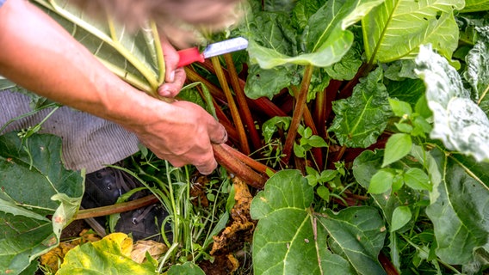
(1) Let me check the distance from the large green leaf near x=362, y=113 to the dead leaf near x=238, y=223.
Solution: Approx. 0.31 meters
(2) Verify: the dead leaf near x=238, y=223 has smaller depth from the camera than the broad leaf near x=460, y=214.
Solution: No
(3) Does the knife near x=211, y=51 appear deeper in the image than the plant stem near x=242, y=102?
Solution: No
